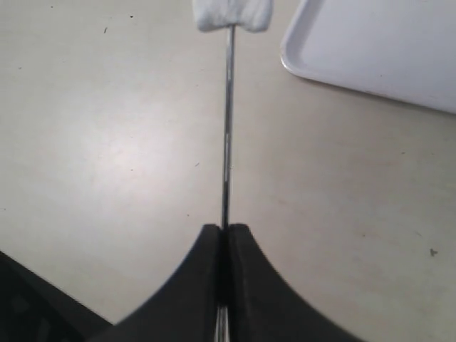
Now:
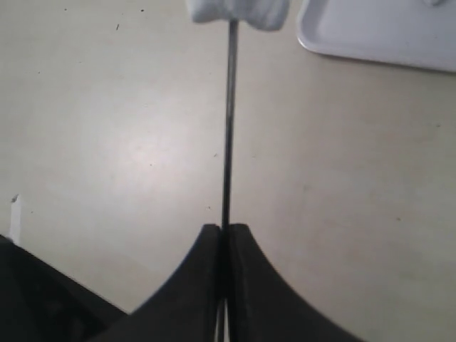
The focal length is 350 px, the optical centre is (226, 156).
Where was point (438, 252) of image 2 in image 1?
[396, 268]
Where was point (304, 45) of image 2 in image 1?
[288, 68]
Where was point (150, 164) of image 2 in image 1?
[131, 170]
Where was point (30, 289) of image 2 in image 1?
[0, 288]
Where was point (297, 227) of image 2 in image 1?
[271, 239]
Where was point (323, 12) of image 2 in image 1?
[306, 38]
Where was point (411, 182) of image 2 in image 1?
[376, 203]
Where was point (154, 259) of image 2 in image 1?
[130, 263]
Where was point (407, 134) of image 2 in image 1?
[375, 159]
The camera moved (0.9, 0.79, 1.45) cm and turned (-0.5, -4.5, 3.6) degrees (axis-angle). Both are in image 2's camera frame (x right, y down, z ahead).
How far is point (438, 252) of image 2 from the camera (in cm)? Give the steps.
Match in image 1: (396, 268)
Lens distortion: small
Without the rotation = (396, 268) rotated by (0.5, 4.5, -3.6) degrees = (438, 257)
Disparity in y = 257 − 252 = 5 px, too small to triangulate
Depth by eye ≈ 22.6 cm
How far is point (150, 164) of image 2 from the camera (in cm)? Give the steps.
Match in image 1: (131, 170)
Lens distortion: small
Without the rotation = (131, 170) rotated by (0.5, 4.5, -3.6) degrees = (161, 172)
Disparity in x = 161 − 150 = 11 px
Pixels from centre = 161 − 226 = -65 px
Depth = (focal length × move right − pixels from centre × move ahead) ÷ disparity = (350 × 0.9 − (-65) × 1.45) ÷ 11 = (315 − (-94.25)) ÷ 11 = 409.25 ÷ 11 = 37.2 cm
